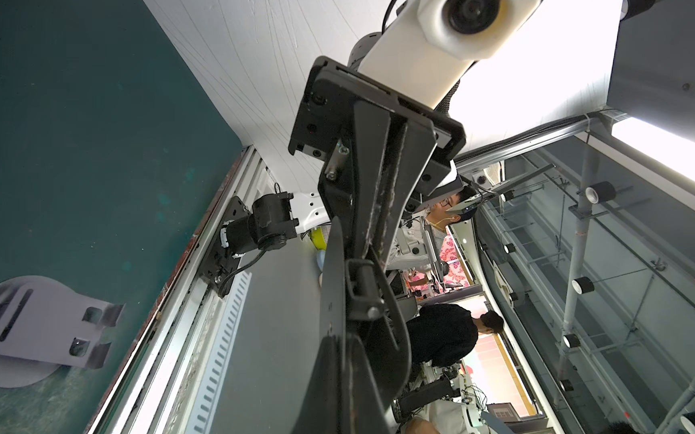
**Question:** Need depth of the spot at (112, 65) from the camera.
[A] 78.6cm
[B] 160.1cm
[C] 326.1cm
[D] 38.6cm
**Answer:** [D]

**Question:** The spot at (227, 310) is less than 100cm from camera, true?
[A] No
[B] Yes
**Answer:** [B]

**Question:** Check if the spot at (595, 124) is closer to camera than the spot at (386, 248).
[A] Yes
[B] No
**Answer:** [B]

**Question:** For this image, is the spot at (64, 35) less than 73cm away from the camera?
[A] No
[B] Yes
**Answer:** [B]

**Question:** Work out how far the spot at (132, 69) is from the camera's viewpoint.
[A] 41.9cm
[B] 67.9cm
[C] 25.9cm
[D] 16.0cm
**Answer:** [A]

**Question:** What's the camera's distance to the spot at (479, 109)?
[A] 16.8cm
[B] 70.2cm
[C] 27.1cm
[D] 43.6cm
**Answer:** [B]

